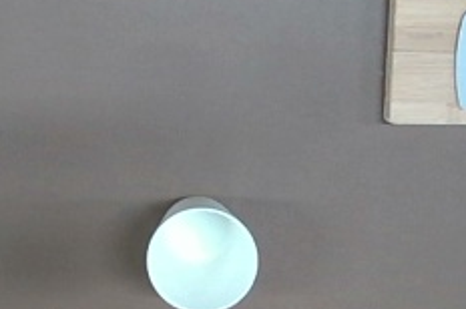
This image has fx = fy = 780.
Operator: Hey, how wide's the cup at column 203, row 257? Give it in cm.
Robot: I'd put it at 7.5 cm.
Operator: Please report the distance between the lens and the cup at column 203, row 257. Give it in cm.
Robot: Maybe 53.4 cm.
